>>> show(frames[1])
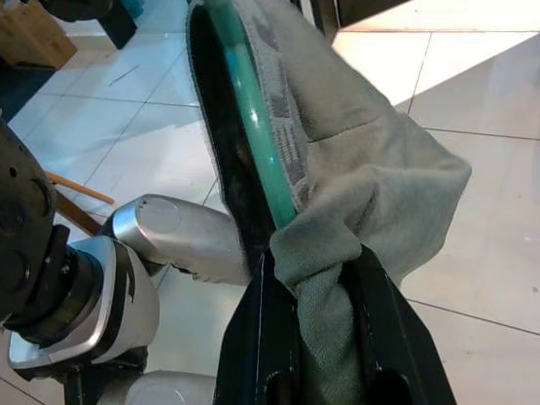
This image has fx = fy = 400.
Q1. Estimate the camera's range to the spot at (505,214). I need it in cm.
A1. 90.8 cm

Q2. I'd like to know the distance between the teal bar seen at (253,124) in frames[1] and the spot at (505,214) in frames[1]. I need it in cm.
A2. 98.9 cm

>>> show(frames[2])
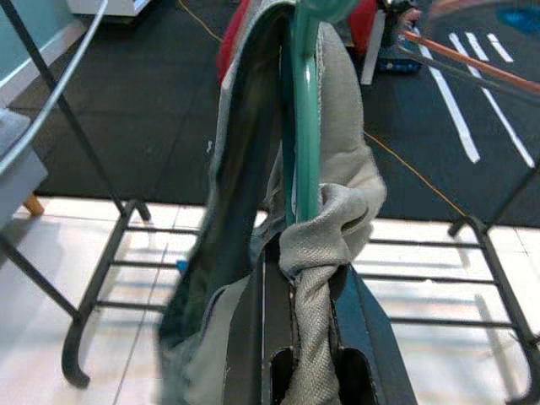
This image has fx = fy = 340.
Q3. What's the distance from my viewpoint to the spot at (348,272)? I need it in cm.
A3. 8.1 cm

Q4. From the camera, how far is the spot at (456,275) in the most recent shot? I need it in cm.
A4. 92.4 cm

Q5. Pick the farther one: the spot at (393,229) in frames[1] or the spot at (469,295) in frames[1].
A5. The spot at (469,295) in frames[1]

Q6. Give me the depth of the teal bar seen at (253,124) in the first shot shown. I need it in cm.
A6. 9.5 cm

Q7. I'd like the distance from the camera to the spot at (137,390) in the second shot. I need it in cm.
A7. 72.2 cm

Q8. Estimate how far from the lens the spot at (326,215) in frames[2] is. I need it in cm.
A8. 7.8 cm

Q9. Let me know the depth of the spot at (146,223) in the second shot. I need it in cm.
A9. 96.5 cm

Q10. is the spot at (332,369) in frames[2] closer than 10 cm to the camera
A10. Yes

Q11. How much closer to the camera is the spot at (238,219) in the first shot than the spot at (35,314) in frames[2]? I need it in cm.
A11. 68.5 cm

